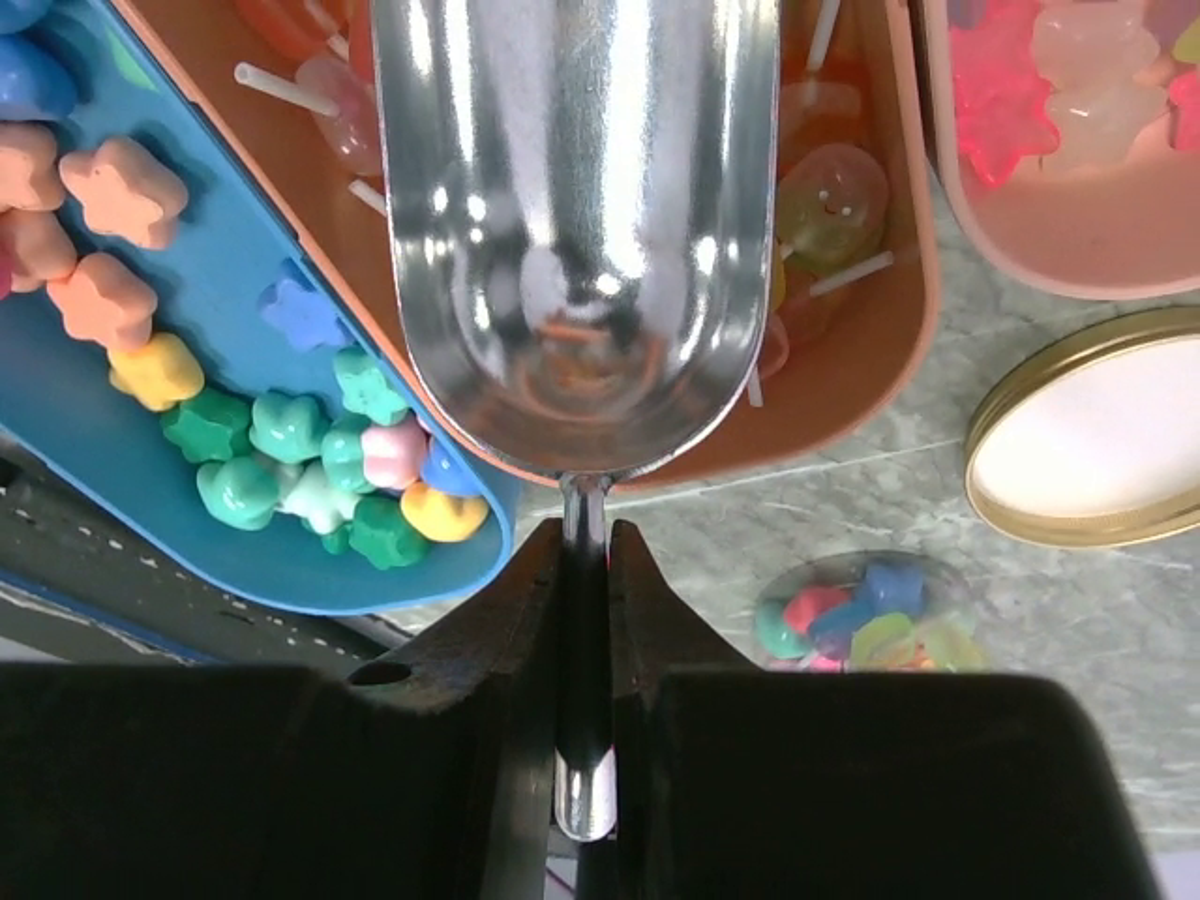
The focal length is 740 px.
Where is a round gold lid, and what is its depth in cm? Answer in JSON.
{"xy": [1088, 432], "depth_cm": 20.4}
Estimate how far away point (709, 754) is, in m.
0.03
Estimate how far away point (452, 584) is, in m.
0.21
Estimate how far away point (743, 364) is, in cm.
11.9
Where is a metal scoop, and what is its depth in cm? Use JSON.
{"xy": [572, 225], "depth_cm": 11.3}
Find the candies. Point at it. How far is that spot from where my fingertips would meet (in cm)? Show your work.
Where the fingertips would meet: at (587, 538), depth ≈ 14.9 cm
Candies: at (300, 450), depth ≈ 20.8 cm
Forward = object depth - fingertip depth = 20.8 - 14.9 = 5.9 cm
Right of the fingertips ≈ -8.3 cm
Down from the fingertips ≈ -1.7 cm
Straight-line distance = sqrt(forward^2 + right^2 + down^2) = sqrt(5.9^2 + (-8.3)^2 + (-1.7)^2) = 10.3 cm
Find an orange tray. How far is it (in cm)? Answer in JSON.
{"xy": [891, 357], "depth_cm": 14.2}
